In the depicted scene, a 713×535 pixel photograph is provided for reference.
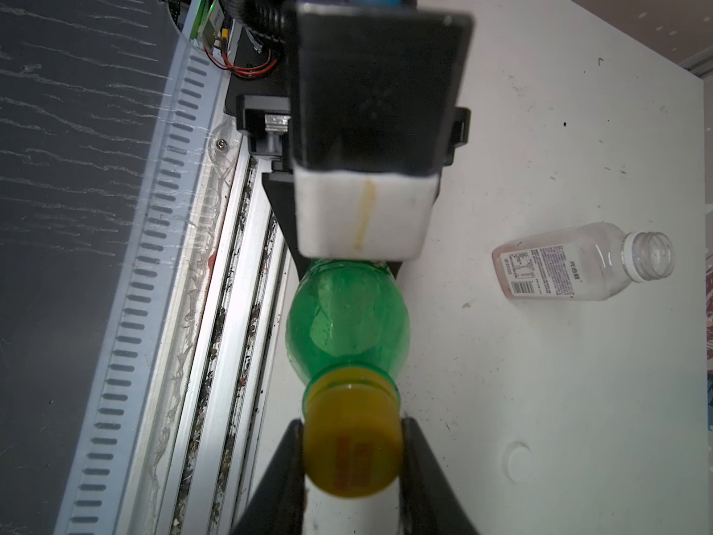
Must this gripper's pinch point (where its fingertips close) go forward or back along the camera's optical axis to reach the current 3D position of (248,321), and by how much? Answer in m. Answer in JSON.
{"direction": "forward", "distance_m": 0.194}

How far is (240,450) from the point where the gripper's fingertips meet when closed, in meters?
0.241

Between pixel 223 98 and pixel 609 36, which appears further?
pixel 609 36

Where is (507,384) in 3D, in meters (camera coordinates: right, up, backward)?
(0.188, -0.136, -0.378)

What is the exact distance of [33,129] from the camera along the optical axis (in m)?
0.241

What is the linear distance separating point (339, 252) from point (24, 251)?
310 mm

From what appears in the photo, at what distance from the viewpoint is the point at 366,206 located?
0.206 feet

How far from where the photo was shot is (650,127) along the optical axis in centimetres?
50.9

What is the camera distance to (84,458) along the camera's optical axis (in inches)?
9.49

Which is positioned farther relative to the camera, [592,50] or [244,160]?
[592,50]

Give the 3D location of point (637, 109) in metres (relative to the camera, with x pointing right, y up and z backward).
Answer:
(0.467, 0.247, -0.502)

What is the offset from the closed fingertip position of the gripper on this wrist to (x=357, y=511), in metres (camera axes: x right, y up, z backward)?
(0.001, -0.183, -0.213)

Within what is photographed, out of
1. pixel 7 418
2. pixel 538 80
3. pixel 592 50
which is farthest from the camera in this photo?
pixel 592 50

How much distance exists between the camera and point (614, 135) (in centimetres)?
47.8

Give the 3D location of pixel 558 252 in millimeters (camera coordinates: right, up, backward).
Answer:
(199, 14, -298)

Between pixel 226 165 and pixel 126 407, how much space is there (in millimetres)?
218

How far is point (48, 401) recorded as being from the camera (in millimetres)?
236

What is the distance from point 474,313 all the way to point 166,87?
39.5cm

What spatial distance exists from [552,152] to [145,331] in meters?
0.536

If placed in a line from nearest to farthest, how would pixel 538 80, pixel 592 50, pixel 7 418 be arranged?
pixel 7 418, pixel 538 80, pixel 592 50

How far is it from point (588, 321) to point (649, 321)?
13.3cm

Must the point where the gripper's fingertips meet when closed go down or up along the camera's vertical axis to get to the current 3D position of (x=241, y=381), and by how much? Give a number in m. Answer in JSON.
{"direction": "down", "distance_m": 0.052}

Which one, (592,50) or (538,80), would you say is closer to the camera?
(538,80)

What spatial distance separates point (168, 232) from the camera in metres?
0.270

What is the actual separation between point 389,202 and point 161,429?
30.1 cm

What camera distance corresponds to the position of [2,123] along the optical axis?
0.235 meters

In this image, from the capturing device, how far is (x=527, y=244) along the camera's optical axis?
0.335m
